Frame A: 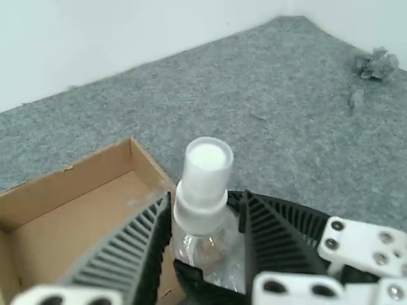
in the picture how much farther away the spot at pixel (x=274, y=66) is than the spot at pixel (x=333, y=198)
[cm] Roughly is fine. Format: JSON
{"result_cm": 19}
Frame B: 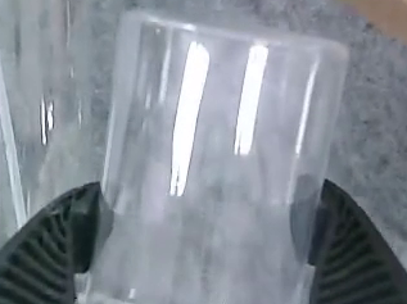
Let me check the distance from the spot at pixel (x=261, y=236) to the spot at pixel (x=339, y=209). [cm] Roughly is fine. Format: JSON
{"result_cm": 2}
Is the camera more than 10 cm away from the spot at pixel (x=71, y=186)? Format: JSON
{"result": true}
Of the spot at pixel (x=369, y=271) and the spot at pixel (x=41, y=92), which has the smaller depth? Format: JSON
{"result": "spot at pixel (x=369, y=271)"}
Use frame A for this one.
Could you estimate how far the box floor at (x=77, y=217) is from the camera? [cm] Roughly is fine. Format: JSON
{"result_cm": 30}
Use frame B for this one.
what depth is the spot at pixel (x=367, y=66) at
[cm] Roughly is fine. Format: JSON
{"result_cm": 18}
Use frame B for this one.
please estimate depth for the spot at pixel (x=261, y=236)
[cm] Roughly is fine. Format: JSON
{"result_cm": 13}
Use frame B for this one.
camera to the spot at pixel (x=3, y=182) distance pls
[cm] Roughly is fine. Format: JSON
{"result_cm": 20}
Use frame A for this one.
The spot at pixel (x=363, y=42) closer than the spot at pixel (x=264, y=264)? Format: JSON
{"result": false}
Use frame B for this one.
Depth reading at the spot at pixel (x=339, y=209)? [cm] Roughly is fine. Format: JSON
{"result_cm": 12}
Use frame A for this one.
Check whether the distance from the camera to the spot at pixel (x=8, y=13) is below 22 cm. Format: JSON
{"result": false}
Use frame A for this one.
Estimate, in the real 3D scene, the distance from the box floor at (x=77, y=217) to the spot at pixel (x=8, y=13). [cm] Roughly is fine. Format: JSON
{"result_cm": 26}
